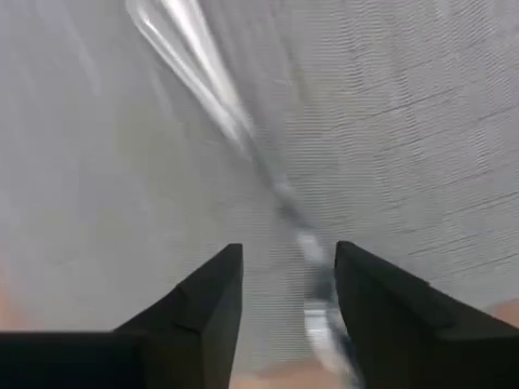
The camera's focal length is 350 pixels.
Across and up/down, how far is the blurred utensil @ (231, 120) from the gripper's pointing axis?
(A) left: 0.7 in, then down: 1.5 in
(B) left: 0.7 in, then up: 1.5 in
(B) left: 0.7 in, then up: 1.5 in

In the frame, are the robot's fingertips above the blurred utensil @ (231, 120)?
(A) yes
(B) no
(B) no

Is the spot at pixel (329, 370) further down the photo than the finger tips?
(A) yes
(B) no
(A) yes

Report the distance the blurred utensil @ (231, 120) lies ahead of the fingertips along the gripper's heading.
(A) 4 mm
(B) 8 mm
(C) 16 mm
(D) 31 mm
(D) 31 mm

